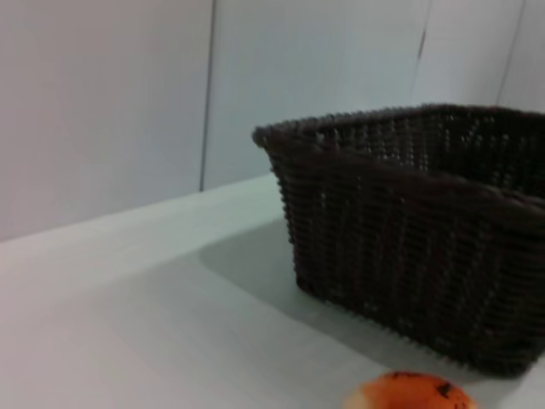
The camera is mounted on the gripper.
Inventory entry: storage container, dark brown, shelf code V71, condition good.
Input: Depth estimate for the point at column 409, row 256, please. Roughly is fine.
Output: ~32 cm
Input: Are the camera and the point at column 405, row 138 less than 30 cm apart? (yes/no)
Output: no
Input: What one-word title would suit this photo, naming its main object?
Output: Basket
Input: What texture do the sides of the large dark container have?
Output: They have a woven, wicker-like texture.
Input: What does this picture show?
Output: A dark brown wicker basket sits on a white surface in front of pale panels, with part of an orange object with dark marks at the bottom edge.
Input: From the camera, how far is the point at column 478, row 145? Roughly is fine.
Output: ~56 cm
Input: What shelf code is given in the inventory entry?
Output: The shelf code is V71.
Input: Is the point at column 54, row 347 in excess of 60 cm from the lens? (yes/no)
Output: no
